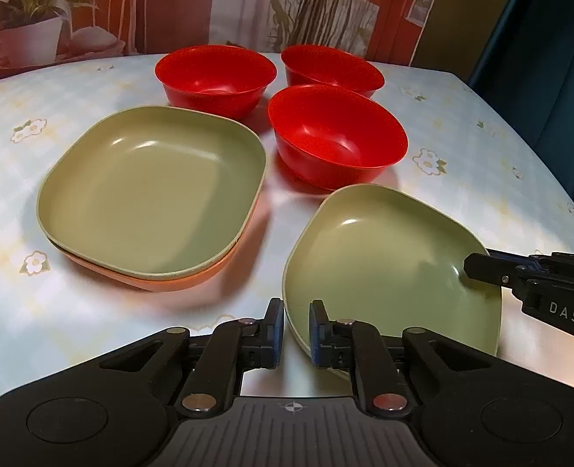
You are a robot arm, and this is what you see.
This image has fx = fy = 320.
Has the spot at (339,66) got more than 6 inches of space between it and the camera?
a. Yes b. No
a
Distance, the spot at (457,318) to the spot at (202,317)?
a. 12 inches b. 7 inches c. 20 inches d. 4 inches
b
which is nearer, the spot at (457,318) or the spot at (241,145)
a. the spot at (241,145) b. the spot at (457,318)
b
